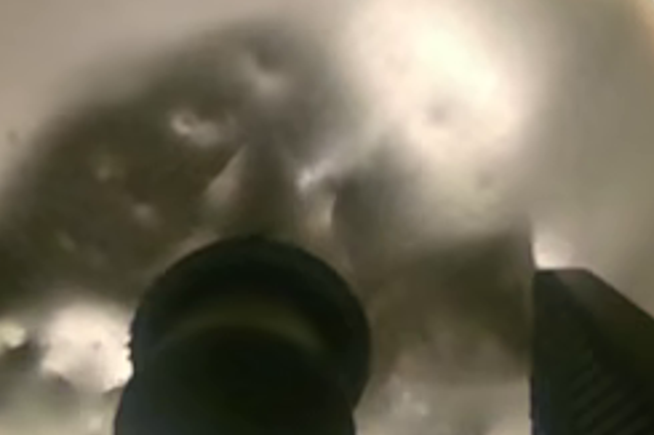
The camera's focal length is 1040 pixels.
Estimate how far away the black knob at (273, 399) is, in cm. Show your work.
Real size: about 2.1 cm
Edge pixels: (134, 378), (350, 411)
Size in the image = sqrt((350 - 134)^2 + (411 - 378)^2) = 219 px
Distance from the camera = focal length * real size / size in the image = 1040 * 2.1 / 219 = 10.0 cm
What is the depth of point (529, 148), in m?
0.13
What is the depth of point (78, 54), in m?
0.12
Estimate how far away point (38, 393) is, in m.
0.12
